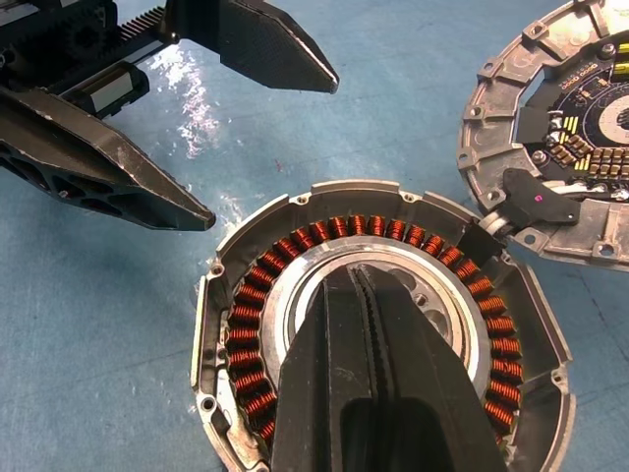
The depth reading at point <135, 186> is 9.3 cm.
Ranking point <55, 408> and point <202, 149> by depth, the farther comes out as point <202, 149>.
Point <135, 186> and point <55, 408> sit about 7.9 cm from each other.
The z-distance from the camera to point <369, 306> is 7.6 cm.
